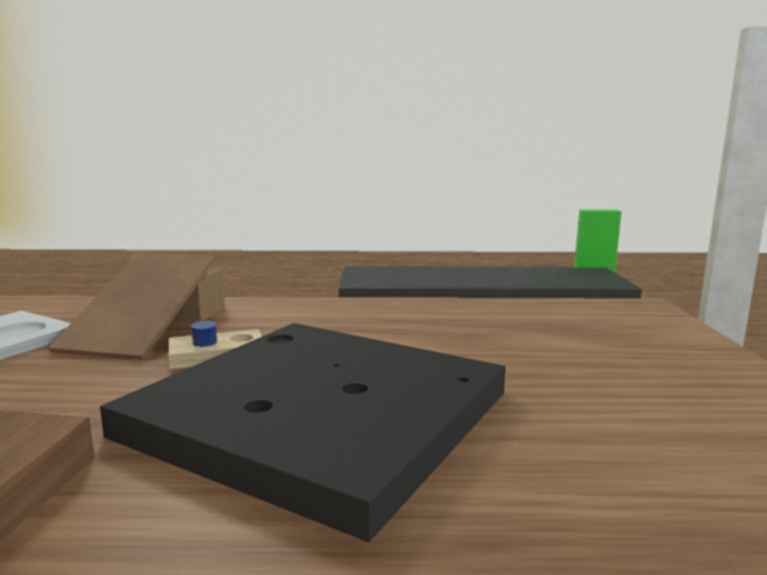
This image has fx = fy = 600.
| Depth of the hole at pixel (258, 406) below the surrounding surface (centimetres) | 0.6 |
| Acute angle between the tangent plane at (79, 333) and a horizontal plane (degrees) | 22 |
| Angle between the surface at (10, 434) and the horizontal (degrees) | 0 |
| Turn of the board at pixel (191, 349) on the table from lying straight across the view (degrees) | 18 |
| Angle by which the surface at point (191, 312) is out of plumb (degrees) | 0 |
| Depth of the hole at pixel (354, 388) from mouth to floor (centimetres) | 0.5 |
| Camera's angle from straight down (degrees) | 75 |
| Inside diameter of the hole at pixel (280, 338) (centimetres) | 1.9 |
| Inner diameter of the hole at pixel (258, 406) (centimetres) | 1.5 |
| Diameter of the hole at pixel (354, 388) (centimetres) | 1.5 |
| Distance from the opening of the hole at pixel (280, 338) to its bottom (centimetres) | 0.4 |
